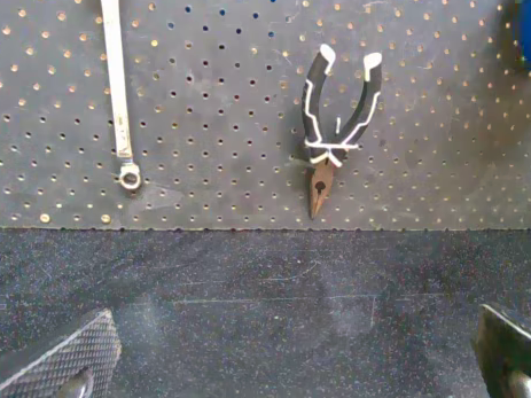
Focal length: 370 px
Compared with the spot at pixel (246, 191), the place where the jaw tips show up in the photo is lower.
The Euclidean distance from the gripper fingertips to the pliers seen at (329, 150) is 0.230 m.
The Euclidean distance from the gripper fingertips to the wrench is 0.277 m.
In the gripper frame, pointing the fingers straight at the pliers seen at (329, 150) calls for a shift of 0.021 m to the right and 0.034 m down.
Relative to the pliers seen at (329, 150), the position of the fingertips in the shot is lower.
